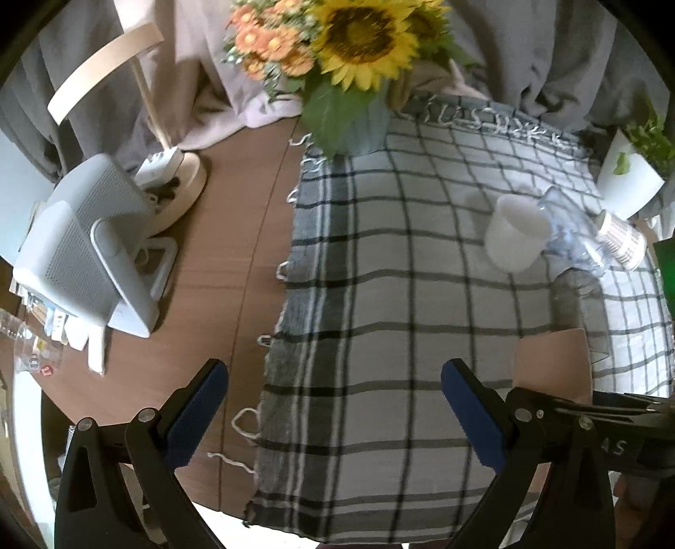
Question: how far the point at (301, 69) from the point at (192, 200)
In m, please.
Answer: 0.263 m

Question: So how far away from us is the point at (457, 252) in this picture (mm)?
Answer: 259 mm

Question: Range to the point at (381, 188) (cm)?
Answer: 30.8 cm

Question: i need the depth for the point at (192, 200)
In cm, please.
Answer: 33.6 cm

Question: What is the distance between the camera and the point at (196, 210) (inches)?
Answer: 13.4 in

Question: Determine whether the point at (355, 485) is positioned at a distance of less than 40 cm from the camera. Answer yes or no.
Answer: yes

